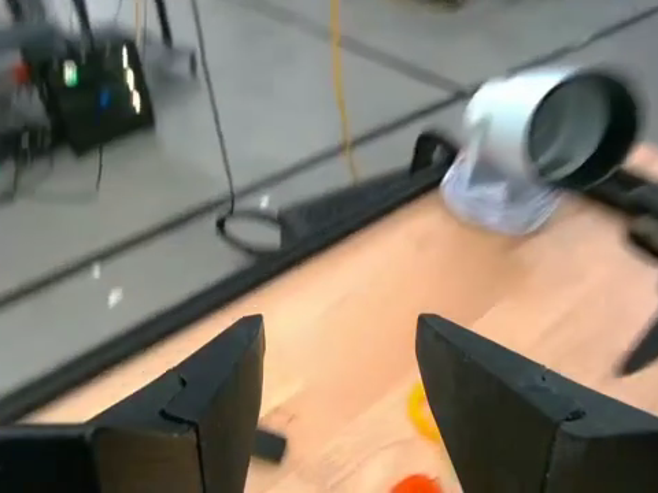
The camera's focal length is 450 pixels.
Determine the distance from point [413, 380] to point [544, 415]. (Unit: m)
0.326 m.
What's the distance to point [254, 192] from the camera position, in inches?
77.7 in.
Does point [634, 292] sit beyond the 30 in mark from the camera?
No.
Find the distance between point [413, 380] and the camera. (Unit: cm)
37.3 cm.
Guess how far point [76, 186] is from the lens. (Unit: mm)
1967 mm.
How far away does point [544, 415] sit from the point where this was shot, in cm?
6.2 cm.
